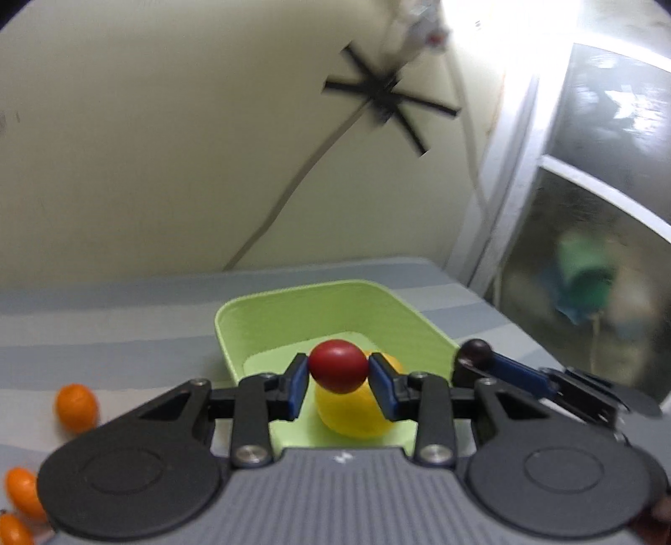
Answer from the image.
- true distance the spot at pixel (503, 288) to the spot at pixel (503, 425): 22.9 inches
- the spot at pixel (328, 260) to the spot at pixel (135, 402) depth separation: 10.7 inches
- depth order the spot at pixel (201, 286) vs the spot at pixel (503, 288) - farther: the spot at pixel (503, 288)
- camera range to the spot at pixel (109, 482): 1.6 inches
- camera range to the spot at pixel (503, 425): 2.6 inches
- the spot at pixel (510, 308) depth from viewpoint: 22.3 inches
